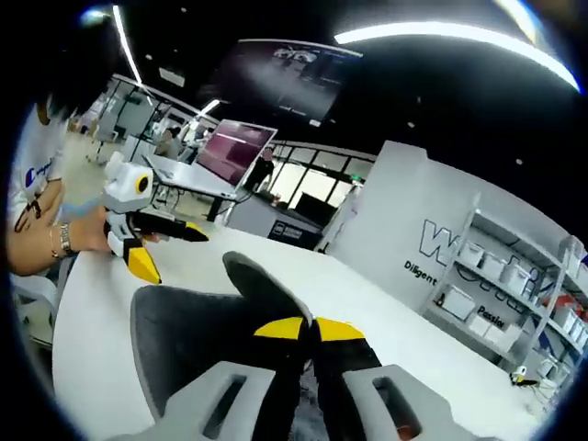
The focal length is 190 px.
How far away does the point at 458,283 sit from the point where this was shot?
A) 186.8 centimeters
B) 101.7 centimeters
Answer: A
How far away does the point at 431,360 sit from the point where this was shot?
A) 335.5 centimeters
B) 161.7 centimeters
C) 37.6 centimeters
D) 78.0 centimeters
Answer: C
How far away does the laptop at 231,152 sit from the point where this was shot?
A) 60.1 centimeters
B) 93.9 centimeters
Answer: A
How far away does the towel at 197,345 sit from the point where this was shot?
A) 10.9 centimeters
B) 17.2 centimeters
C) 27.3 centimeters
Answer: B
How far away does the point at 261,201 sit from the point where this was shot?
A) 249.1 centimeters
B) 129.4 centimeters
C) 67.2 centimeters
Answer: A
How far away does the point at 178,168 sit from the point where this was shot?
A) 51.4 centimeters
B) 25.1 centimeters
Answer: A
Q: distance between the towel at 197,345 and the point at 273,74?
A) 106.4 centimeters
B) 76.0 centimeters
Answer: B
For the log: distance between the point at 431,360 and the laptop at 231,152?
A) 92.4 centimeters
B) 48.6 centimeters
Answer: A
